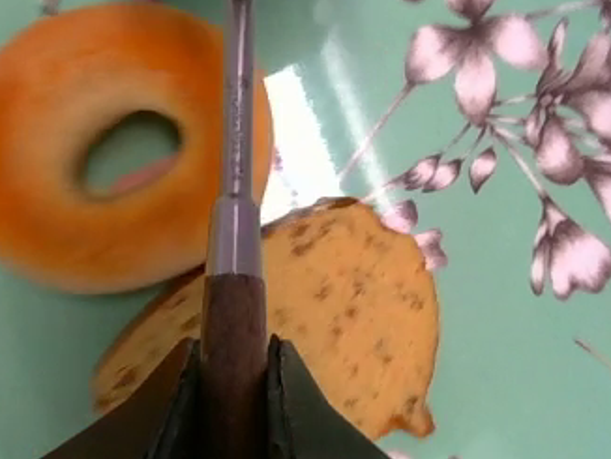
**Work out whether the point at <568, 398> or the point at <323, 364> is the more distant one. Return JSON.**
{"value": "point at <568, 398>"}

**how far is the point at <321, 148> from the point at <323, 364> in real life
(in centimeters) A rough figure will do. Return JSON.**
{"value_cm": 7}

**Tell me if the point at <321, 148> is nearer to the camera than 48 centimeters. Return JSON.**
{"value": true}

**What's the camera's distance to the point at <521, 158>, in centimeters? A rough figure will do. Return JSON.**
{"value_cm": 26}

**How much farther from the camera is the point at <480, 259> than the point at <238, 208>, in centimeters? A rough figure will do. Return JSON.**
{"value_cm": 13}

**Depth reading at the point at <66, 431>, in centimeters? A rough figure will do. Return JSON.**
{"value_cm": 24}

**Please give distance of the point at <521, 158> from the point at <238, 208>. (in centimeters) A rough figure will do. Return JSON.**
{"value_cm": 16}

